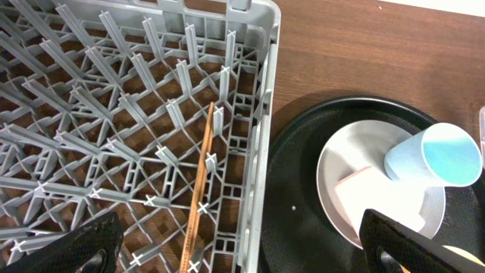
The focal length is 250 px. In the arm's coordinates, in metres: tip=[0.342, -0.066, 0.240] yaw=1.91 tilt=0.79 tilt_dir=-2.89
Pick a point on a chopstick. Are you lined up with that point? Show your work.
Chopstick: at (199, 186)
Spot straight below the gripper: (225, 221)
Gap right in the image ≈ -0.034 m
Gap up in the image ≈ 0.042 m
Image right, in the arm's axes = (cos(yaw), sin(yaw)) = (cos(1.91), sin(1.91)) = (-0.333, 0.943)
Image up, in the arm's axes = (-sin(yaw), cos(yaw)) = (-0.943, -0.333)
Move = gap right · image right + gap up · image up = -0.034 · (-0.333, 0.943) + 0.042 · (-0.943, -0.333) = (-0.028, -0.046) m
New position = tip + move = (0.342, -0.066) + (-0.028, -0.046) = (0.314, -0.112) m
Length of the move = √((-0.028)² + (-0.046)²) = 0.054 m
Lined up (within 0.02 m)? 0.054 ≥ 0.02, so no
